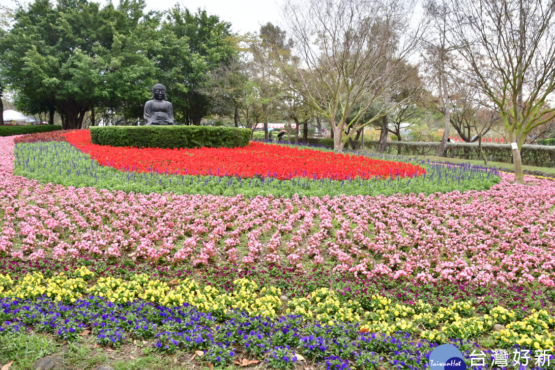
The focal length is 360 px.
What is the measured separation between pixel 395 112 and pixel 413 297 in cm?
2622

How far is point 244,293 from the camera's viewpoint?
3.49 meters

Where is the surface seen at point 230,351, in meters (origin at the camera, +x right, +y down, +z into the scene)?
(-0.34, 1.21, 2.63)

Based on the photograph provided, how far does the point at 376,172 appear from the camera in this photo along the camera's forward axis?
9.39 metres

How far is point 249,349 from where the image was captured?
9.00ft

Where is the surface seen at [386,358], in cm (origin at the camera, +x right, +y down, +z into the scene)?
(83, 132, 276)

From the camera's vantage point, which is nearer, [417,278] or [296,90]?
[417,278]

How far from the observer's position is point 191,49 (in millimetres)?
32291

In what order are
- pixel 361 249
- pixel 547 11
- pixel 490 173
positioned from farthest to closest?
pixel 490 173 > pixel 547 11 > pixel 361 249

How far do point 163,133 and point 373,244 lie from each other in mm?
11270

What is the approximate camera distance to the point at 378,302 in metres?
3.49

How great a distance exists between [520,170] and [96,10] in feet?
93.0

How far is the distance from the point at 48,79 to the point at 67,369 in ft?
82.7

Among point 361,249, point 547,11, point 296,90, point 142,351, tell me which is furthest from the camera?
point 296,90

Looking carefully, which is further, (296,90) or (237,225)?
(296,90)

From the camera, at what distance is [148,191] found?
7361mm

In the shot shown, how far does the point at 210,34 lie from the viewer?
32.0 m

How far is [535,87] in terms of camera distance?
30.0 feet

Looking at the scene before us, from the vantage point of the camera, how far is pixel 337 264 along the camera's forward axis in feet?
14.8

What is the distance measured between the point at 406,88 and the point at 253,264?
19079mm

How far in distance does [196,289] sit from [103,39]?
92.5ft

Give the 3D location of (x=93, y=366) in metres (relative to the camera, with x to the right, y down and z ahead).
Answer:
(-1.28, 1.27, 2.54)
